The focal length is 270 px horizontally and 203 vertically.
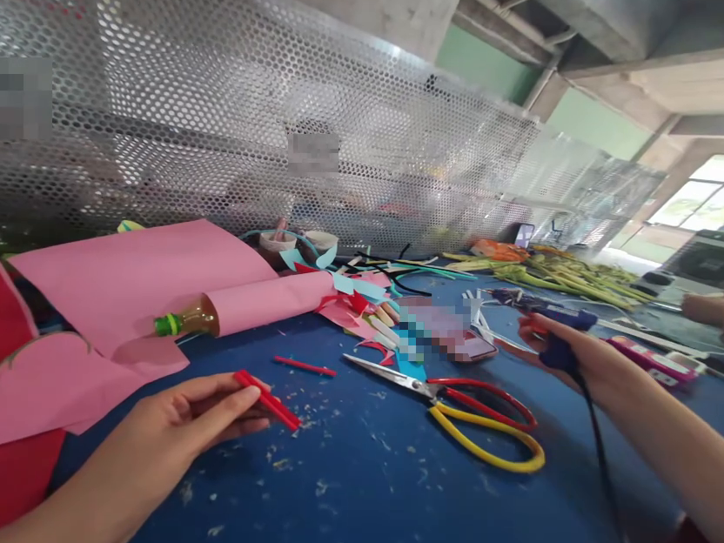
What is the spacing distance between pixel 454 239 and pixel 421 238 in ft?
0.396

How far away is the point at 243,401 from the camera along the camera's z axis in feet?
0.648

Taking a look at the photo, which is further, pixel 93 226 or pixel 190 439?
pixel 93 226

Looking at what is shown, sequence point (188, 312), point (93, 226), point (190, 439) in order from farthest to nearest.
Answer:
point (93, 226) > point (188, 312) > point (190, 439)

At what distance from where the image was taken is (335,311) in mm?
410

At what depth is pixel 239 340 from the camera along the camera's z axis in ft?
1.032

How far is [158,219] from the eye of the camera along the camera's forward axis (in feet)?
1.373

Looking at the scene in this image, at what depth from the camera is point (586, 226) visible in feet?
4.056

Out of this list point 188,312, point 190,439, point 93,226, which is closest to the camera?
point 190,439

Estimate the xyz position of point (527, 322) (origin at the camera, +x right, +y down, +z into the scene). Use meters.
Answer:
(0.198, 0.081, 0.363)

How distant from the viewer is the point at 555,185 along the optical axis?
1004 mm

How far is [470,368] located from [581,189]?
43.37 inches

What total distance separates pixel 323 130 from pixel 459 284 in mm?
1002

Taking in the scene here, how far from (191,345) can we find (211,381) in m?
0.112

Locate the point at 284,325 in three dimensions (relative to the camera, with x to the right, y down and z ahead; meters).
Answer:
(-0.102, 0.093, 0.356)

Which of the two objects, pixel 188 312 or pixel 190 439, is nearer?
pixel 190 439

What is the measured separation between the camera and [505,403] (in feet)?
1.067

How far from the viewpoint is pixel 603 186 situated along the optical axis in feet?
3.602

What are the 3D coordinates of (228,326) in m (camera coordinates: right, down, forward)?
(-0.142, 0.078, 0.284)

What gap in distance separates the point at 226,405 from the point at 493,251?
2.875ft

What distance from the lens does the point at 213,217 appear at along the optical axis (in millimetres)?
568

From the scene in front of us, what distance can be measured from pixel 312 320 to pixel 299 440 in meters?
0.177
